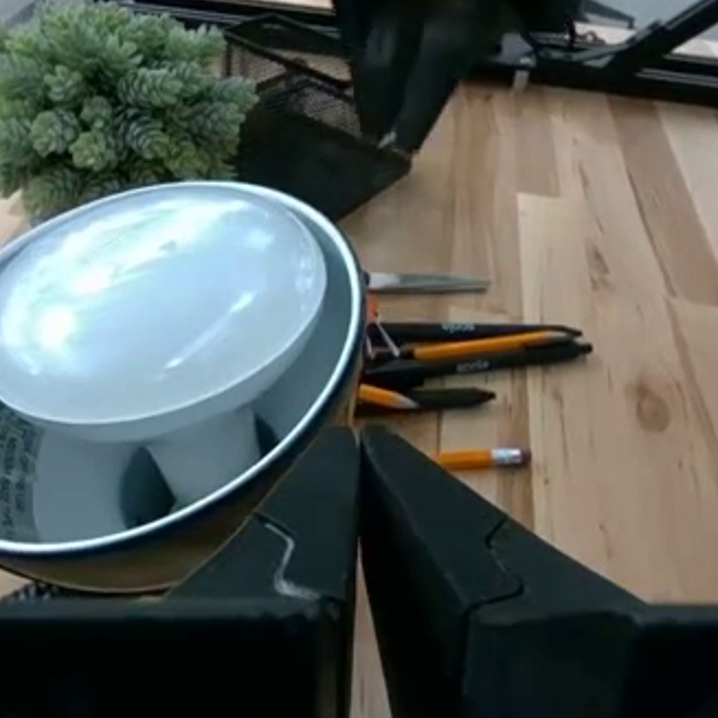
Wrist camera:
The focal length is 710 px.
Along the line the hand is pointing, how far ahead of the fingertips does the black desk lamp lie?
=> about 6 cm
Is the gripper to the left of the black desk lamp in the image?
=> no
